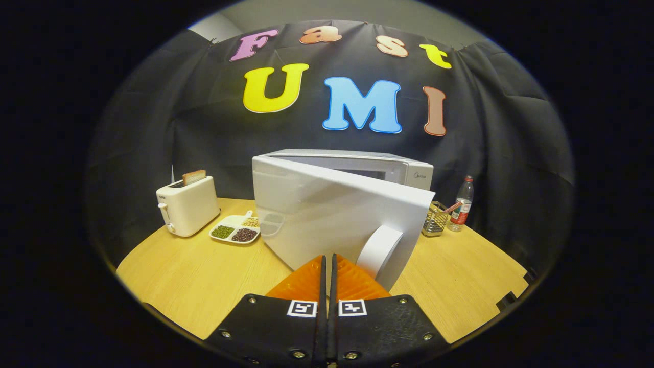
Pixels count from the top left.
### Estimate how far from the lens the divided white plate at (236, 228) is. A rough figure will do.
approximately 42 centimetres

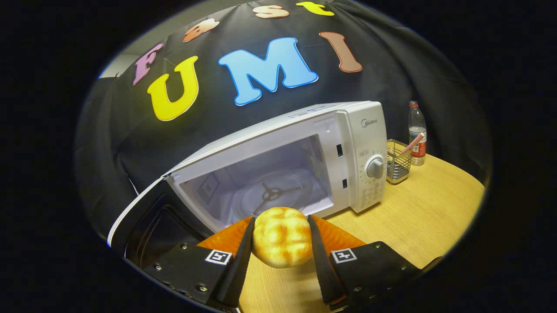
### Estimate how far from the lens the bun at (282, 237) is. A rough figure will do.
approximately 10 centimetres

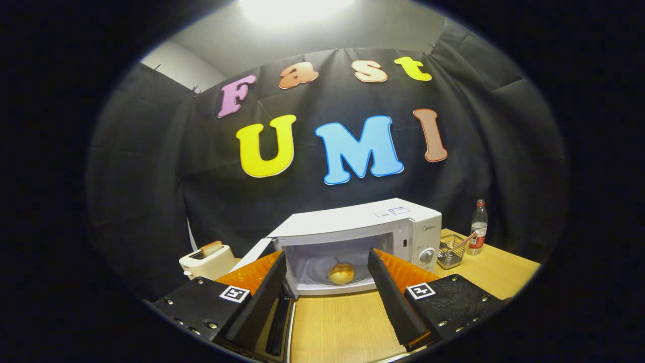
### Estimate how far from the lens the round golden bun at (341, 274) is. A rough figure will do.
approximately 38 centimetres

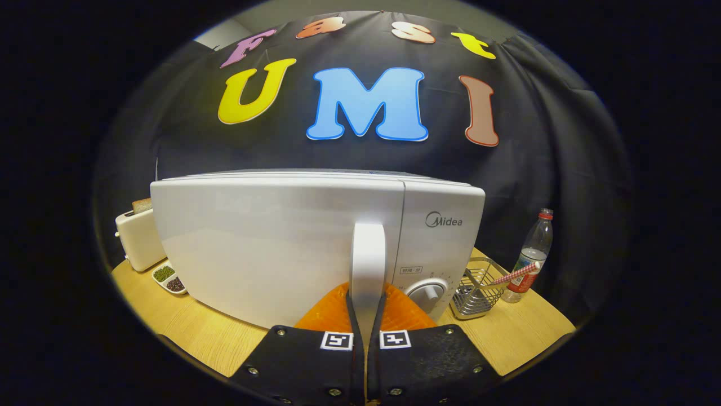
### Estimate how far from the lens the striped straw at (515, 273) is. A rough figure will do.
approximately 18 centimetres

